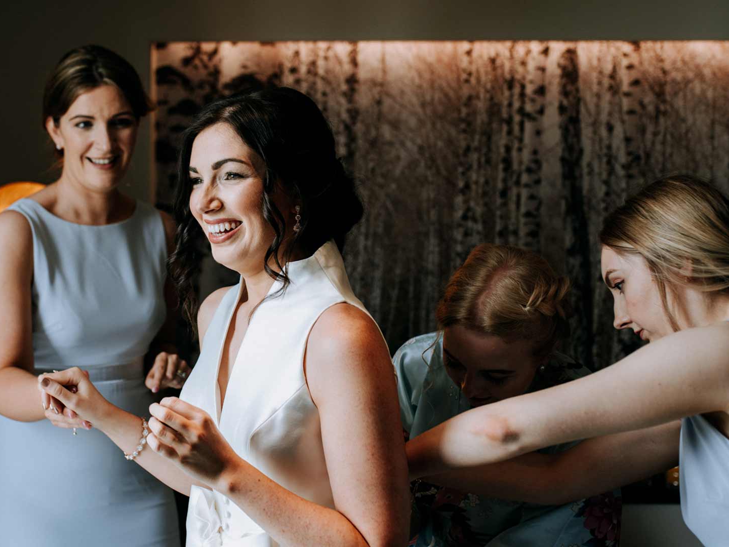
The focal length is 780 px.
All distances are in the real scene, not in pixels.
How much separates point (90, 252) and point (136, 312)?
20cm

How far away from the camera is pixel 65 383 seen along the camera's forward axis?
1.37 metres

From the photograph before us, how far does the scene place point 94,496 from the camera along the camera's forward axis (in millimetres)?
1966

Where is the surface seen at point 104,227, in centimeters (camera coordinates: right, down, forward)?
(-71, -12, 210)

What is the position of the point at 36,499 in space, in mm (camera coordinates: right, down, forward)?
(-821, 564, 1938)

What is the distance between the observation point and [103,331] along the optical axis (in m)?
2.03

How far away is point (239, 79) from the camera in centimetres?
364

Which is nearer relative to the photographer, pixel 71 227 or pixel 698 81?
pixel 71 227

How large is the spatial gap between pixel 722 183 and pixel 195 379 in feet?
10.2

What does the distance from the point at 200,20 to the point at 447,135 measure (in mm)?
1273

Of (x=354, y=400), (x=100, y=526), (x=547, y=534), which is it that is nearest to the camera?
(x=354, y=400)

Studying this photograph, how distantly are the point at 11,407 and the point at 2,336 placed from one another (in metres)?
0.17

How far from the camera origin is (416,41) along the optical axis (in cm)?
366

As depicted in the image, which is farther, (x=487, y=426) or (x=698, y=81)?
(x=698, y=81)

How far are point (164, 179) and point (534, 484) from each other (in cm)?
261

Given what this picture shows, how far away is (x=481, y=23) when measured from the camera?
366cm

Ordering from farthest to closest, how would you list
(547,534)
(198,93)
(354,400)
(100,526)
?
(198,93) → (100,526) → (547,534) → (354,400)

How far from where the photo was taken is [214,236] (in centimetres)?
132

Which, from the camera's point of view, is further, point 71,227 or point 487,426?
point 71,227

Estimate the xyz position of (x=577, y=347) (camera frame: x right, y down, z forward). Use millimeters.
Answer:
(1028, 358, 3751)

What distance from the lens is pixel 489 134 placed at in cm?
370

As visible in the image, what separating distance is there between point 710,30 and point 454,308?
2.64 metres

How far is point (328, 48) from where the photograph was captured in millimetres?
3646
